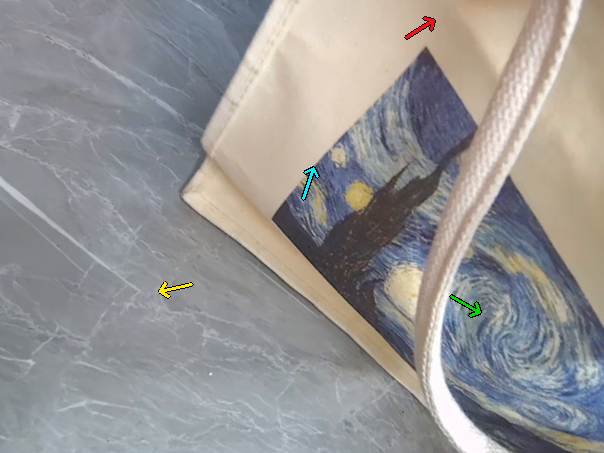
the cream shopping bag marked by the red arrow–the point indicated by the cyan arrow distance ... 4 inches
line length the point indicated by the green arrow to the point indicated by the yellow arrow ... 7 inches
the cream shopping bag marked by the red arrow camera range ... 8 inches
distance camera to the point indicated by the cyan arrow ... 10 inches
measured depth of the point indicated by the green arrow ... 9 inches
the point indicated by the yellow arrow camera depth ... 12 inches
